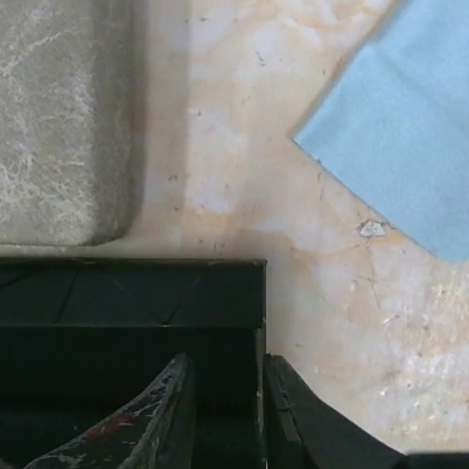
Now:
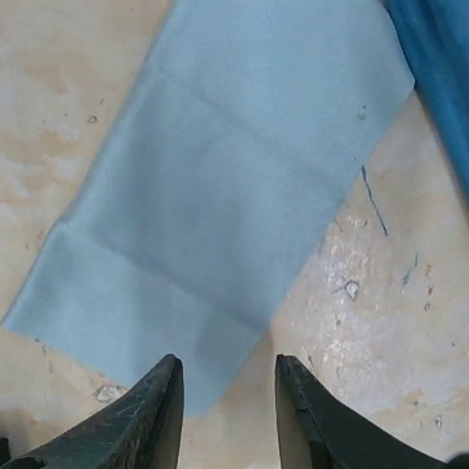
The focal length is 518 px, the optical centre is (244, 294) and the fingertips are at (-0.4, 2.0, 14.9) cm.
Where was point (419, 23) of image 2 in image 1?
out of view
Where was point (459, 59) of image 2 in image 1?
out of view
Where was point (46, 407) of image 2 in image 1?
[308, 235]
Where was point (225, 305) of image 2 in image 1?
out of view
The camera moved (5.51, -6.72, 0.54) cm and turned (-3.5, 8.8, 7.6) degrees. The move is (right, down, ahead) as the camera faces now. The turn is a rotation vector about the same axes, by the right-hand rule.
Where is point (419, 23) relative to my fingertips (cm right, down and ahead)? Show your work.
Same point in image 1: out of view, so can't triangulate
Estimated depth ~ 13.9 cm
Right of the camera = (x - centre x) * depth / focal length = (419 - 244) * 13.9 / 518 = 4.7 cm
Down from the camera = (y - centre y) * depth / focal length = (23 - 294) * 13.9 / 518 = -7.3 cm
Offset = (right, down, depth) - fingertips = (4.7, -7.3, 13.9) - (-0.4, 2.0, 14.9) = (5.1, -9.3, -1.0) cm
Would closing now pinch that exact spot? no
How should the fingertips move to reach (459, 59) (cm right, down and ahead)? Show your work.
Same point in image 1: out of view, so can't triangulate
Estimated depth ~ 13.5 cm
Right of the camera = (x - centre x) * depth / focal length = (459 - 244) * 13.5 / 518 = 5.6 cm
Down from the camera = (y - centre y) * depth / focal length = (59 - 294) * 13.5 / 518 = -6.1 cm
Offset = (right, down, depth) - fingertips = (5.6, -6.1, 13.5) - (-0.4, 2.0, 14.9) = (6.0, -8.1, -1.4) cm
Would closing now pinch that exact spot? no
